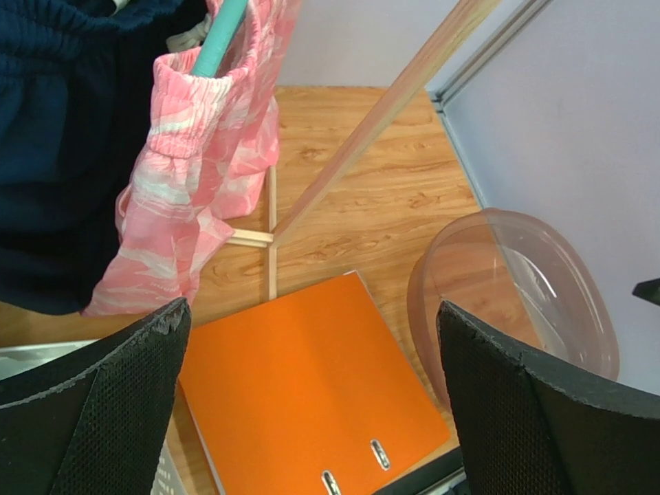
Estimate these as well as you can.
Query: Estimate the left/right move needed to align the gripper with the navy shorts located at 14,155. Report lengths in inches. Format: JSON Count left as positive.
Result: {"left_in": 6.1}
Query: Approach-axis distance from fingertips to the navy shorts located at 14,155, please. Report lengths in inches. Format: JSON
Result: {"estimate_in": 4.0}
